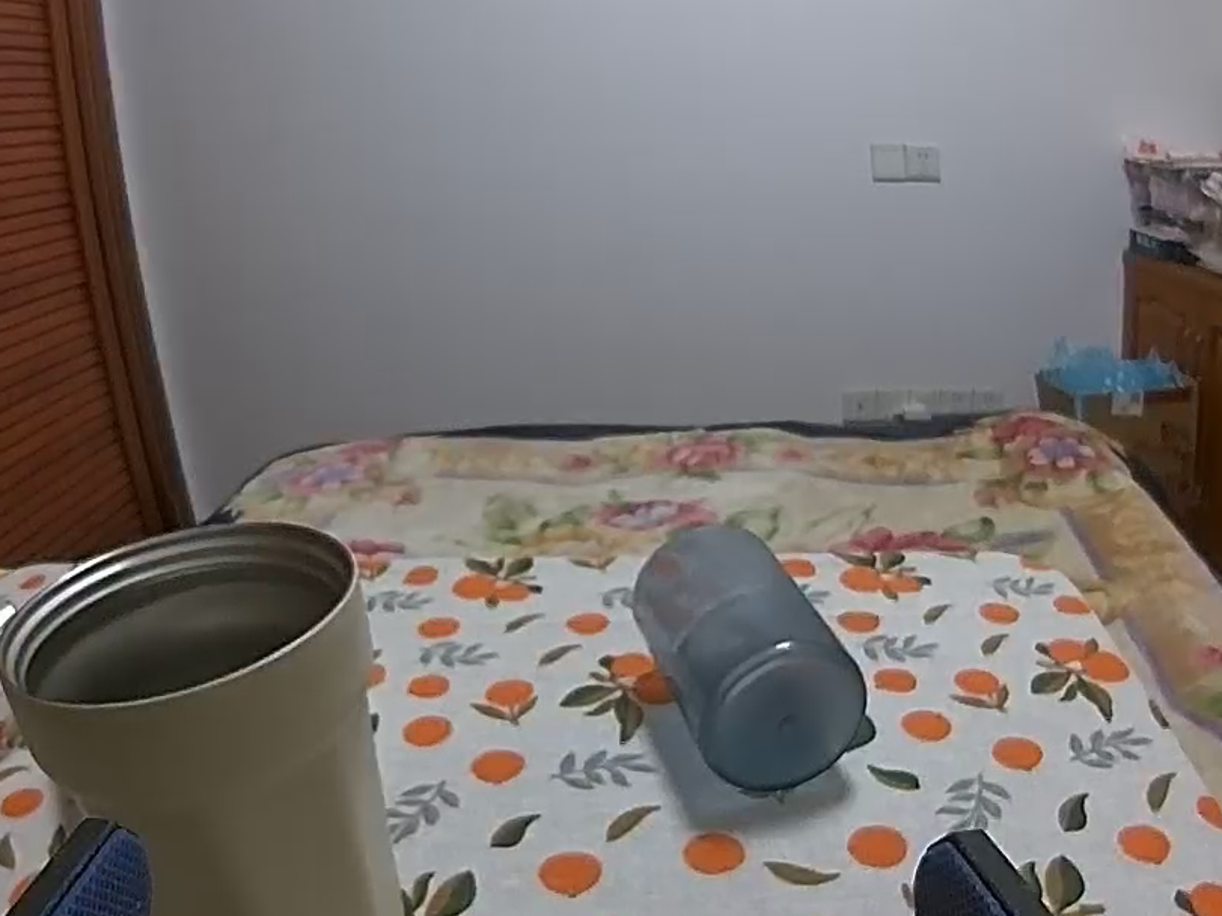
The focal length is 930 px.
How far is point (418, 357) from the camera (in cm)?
232.6
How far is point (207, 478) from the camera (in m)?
2.56
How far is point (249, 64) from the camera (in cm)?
202.7
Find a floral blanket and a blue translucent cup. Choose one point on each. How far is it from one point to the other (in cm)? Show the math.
Floral blanket: pixel (710, 484), depth ≈ 132.8 cm
Blue translucent cup: pixel (757, 672), depth ≈ 30.1 cm
Difference in the image plane ≈ 23.5 cm
Depth difference = 132.8 − 30.1 = 102.7 cm
Total distance = √(difference in the image plane² + depth difference²) = √(23.5² + 102.7²) = 105.4 cm
